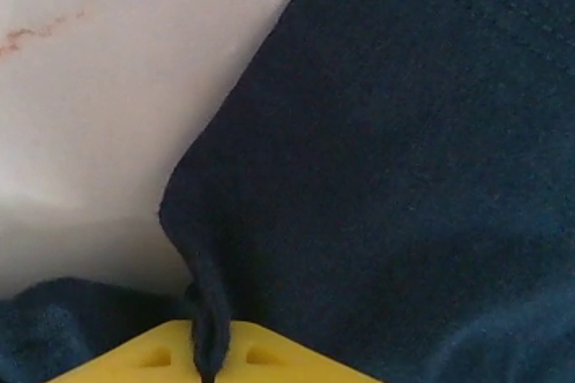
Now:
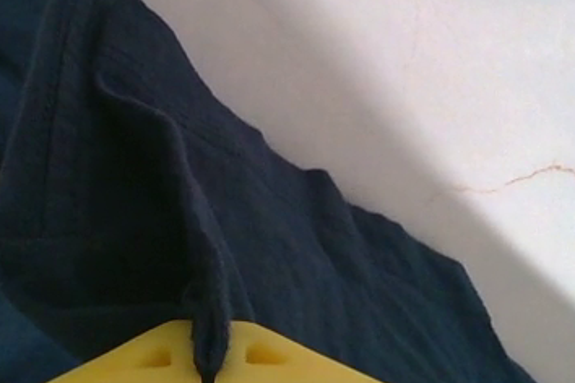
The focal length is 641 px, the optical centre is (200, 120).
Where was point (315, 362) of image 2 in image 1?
on the gripper
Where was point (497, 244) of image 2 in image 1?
out of view
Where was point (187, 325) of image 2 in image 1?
on the gripper
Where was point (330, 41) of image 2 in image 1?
out of view
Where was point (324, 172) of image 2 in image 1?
out of view
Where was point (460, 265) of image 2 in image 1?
out of view
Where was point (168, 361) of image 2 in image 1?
on the gripper
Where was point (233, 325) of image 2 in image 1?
on the gripper
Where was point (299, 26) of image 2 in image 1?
out of view
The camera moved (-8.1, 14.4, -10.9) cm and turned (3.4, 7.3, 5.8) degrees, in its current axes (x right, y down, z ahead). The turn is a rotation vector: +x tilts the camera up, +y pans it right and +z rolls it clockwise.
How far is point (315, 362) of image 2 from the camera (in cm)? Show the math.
Match in image 1: it moves with the camera, so can't triangulate
Depth ≈ 7.7 cm
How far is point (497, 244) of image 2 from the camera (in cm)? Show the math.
Match in image 1: out of view, so can't triangulate
Depth ≈ 26.5 cm
